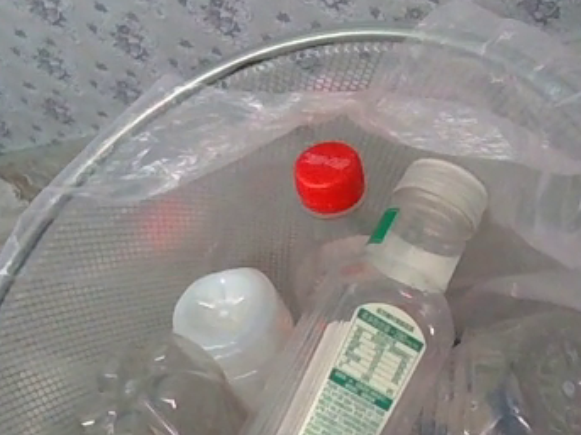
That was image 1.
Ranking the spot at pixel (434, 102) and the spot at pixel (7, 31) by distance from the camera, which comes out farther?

the spot at pixel (7, 31)

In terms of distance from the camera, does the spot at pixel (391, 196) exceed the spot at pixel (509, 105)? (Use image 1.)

yep

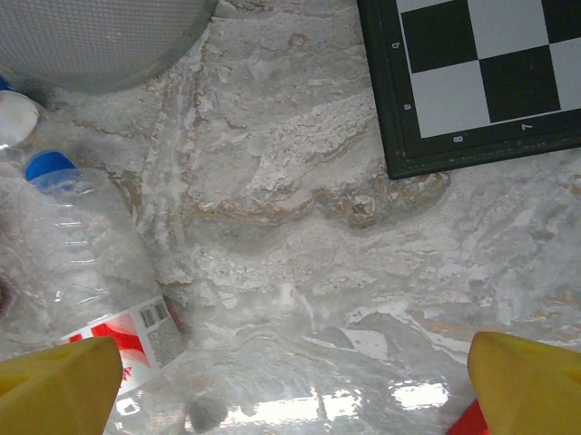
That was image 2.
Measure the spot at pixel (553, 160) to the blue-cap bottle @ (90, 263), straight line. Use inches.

12.9 inches

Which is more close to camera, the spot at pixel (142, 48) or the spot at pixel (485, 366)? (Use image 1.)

the spot at pixel (485, 366)

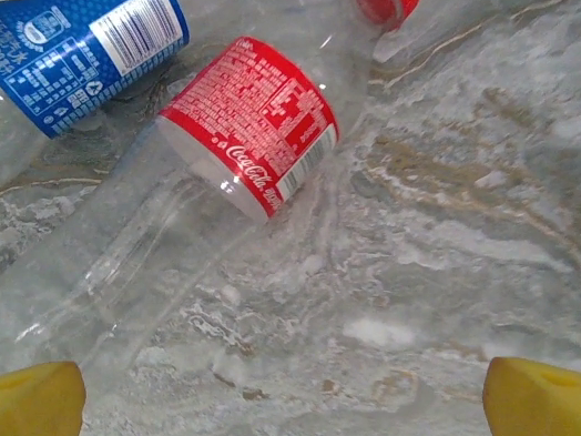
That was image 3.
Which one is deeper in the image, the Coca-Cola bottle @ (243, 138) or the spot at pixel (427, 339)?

the spot at pixel (427, 339)

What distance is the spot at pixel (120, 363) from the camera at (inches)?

7.5 inches

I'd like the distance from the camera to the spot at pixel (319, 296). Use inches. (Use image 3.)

8.0 inches

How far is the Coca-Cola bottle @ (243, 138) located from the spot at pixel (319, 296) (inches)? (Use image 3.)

3.4 inches

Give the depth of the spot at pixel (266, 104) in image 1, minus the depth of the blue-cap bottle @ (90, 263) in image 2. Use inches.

1.6 inches

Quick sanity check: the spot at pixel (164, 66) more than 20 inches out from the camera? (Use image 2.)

nope

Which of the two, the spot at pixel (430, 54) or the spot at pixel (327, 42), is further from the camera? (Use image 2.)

the spot at pixel (327, 42)

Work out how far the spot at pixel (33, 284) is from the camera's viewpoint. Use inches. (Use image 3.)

7.6 inches

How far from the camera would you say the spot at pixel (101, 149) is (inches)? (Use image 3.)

8.3 inches

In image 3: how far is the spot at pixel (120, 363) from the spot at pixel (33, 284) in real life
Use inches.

2.1 inches

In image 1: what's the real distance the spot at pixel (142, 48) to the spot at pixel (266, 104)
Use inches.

19.1 inches

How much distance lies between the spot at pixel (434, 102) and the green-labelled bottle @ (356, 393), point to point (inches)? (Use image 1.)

4.5 inches

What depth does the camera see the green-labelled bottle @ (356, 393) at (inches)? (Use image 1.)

9.7 inches

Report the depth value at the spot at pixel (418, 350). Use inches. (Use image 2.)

10.0 inches

